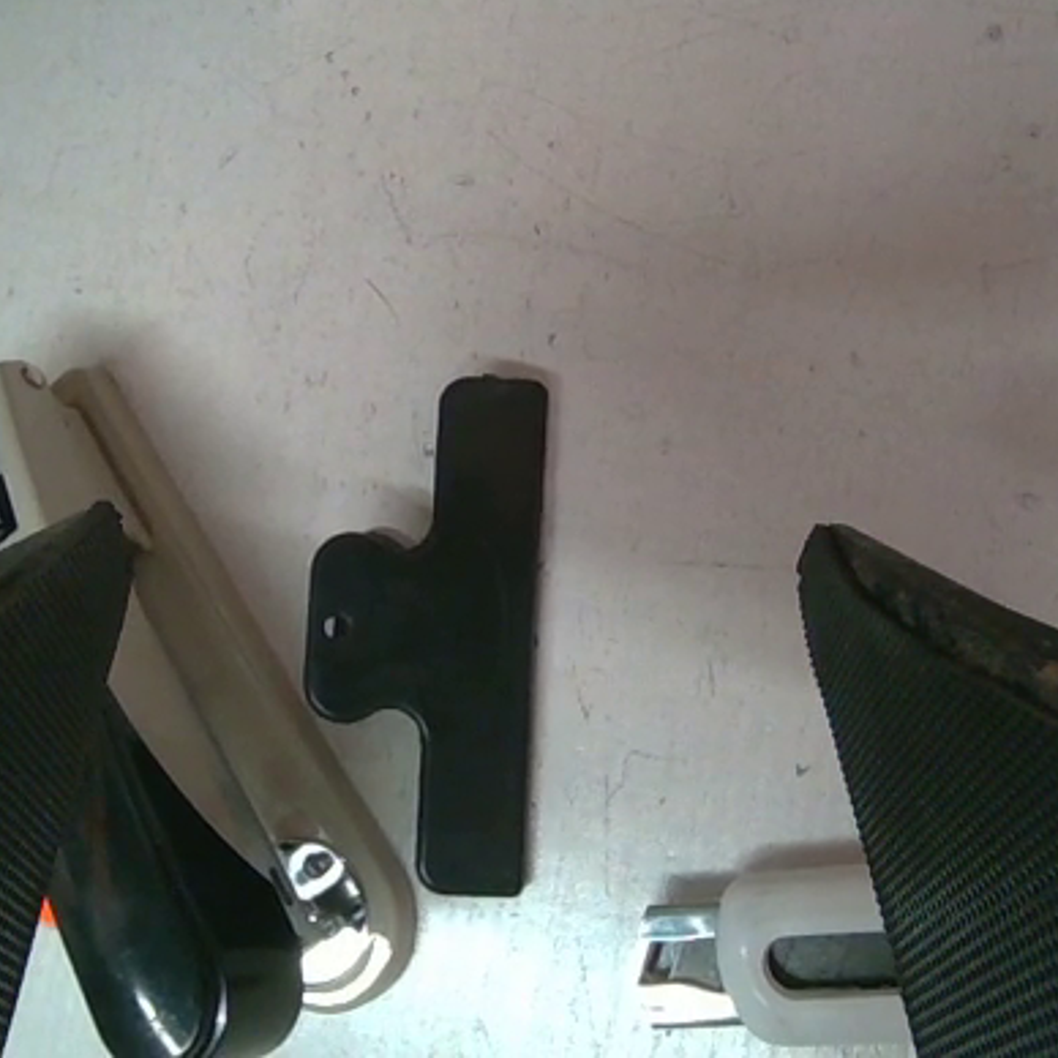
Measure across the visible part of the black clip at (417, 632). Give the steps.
Real size ≈ 4.5 cm
Opposite edges: (305, 627), (534, 638)
Apparent size = √((534 − 305)² + (638 − 627)²) = 229 px
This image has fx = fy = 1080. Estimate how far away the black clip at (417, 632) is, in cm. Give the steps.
Distance = focal length × real size / apparent size = 1080 × 4.5 / 229 = 21.2 cm
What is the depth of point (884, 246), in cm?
20.0
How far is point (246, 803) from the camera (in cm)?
21.4
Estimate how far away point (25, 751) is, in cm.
11.1
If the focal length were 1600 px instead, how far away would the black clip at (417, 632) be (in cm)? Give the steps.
Distance = focal length × real size / apparent size = 1600 × 4.5 / 229 = 31.4 cm
